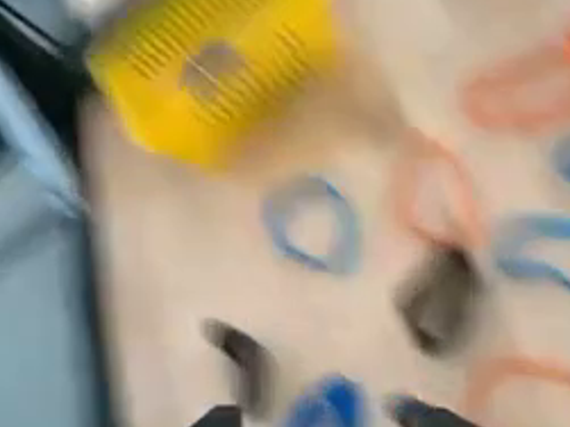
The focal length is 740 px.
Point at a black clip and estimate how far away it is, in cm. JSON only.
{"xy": [441, 291], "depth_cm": 36.9}
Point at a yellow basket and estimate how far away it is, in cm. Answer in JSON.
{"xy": [223, 7], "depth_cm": 52.3}
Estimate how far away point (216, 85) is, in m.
0.45
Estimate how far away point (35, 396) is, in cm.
176.9
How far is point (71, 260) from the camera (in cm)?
55.4
